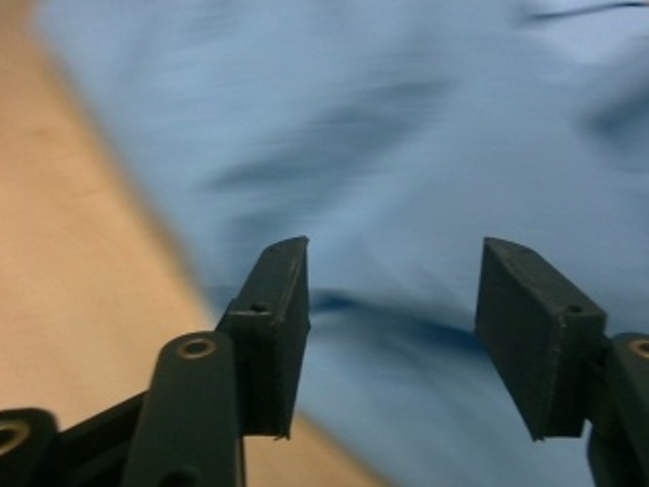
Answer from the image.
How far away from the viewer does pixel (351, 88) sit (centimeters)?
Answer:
Approx. 20.7 centimeters.
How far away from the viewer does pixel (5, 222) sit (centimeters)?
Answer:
Approx. 18.6 centimeters.
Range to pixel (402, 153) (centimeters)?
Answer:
Approx. 19.1 centimeters.
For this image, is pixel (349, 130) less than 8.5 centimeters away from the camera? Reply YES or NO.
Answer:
NO.
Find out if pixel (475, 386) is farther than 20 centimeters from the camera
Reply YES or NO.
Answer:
NO.
